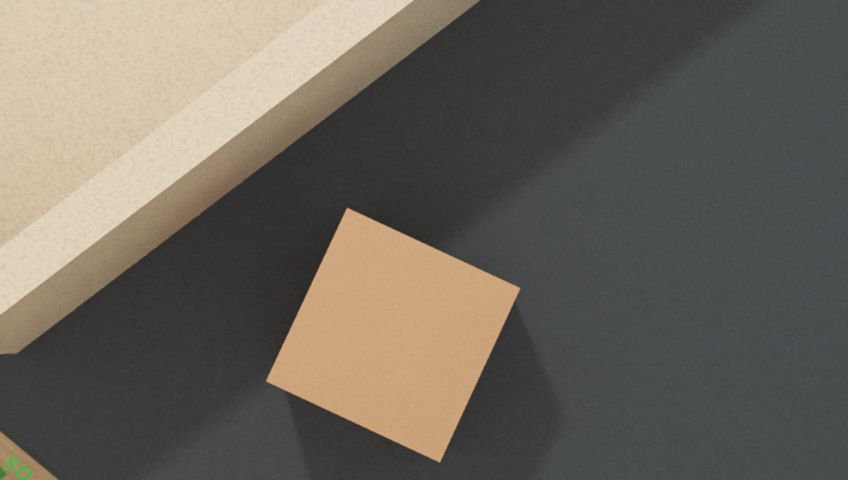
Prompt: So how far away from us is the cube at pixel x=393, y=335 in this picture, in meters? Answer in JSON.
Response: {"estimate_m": 0.468}

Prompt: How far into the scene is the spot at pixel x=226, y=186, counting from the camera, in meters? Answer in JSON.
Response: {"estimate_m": 0.507}

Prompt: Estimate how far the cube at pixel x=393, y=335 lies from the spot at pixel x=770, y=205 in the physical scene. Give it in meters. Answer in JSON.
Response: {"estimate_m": 0.123}

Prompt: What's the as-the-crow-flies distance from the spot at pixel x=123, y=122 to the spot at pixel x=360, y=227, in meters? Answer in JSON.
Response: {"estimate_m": 0.089}

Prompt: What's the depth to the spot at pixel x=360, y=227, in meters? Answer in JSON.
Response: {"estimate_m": 0.469}

